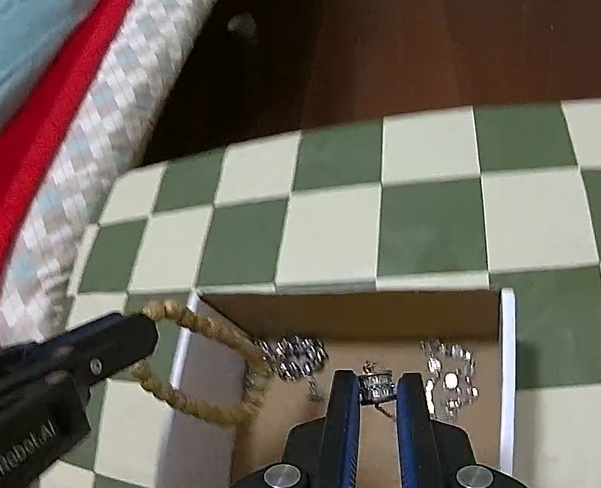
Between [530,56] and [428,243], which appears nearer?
[428,243]

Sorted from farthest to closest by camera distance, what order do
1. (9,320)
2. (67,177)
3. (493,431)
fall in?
(67,177), (9,320), (493,431)

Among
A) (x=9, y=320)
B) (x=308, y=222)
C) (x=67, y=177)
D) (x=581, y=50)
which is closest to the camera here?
(x=308, y=222)

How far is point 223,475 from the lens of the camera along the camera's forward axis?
0.878 feet

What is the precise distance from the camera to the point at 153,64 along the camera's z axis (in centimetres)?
64.1

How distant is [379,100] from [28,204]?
78.5 cm

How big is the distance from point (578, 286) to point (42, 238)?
1.710 ft

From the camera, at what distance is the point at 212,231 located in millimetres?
387

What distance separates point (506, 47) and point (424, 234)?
909mm

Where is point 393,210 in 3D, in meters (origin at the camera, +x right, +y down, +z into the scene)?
(0.066, -0.025, 0.329)

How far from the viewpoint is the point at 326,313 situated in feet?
0.852

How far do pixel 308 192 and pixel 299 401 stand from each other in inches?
6.43

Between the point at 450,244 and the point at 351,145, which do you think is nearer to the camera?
the point at 450,244

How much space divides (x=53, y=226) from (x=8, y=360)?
1.214ft

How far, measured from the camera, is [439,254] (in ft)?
0.978

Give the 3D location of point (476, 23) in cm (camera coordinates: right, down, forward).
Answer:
(43.7, -58.7, 105.6)

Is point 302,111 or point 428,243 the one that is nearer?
point 428,243

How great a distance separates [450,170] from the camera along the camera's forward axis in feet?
1.078

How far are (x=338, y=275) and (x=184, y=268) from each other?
5.38 inches

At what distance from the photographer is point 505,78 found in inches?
36.40

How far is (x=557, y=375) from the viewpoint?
230 mm

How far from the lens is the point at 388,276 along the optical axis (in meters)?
0.305

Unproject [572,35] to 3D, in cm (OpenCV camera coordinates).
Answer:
(64.9, -53.5, 92.6)
